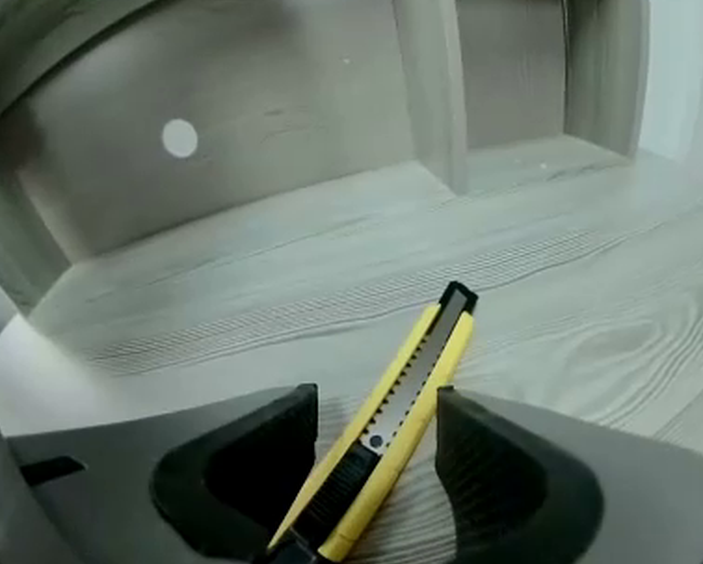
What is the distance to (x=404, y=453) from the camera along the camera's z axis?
0.105 meters

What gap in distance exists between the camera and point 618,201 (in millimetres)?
187

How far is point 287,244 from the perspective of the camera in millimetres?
257

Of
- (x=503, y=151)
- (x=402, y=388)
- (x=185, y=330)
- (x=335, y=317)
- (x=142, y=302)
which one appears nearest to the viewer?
(x=402, y=388)

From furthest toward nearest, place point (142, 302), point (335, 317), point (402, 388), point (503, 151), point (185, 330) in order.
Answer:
point (503, 151), point (142, 302), point (185, 330), point (335, 317), point (402, 388)

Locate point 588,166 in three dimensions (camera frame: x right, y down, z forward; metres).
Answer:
(0.275, -0.128, 0.243)

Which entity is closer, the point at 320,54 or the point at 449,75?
the point at 449,75

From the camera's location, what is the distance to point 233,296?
0.217 meters

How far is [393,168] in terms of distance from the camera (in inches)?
13.62

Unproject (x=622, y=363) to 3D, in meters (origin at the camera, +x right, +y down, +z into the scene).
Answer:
(0.131, 0.045, 0.102)

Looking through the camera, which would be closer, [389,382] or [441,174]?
[389,382]

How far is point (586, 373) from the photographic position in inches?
4.22

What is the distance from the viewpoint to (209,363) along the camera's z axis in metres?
0.171

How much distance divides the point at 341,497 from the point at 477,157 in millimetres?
372

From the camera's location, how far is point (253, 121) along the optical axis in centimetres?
30.6

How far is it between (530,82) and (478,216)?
27.3 centimetres

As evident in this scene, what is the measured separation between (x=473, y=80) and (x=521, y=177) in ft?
0.520

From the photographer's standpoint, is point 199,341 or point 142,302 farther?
point 142,302

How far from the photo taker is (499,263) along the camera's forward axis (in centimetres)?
17.5

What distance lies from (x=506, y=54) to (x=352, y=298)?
0.378 meters

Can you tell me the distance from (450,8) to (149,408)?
0.349m

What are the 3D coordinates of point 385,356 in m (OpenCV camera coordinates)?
(0.018, 0.040, 0.147)

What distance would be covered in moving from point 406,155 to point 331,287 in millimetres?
249
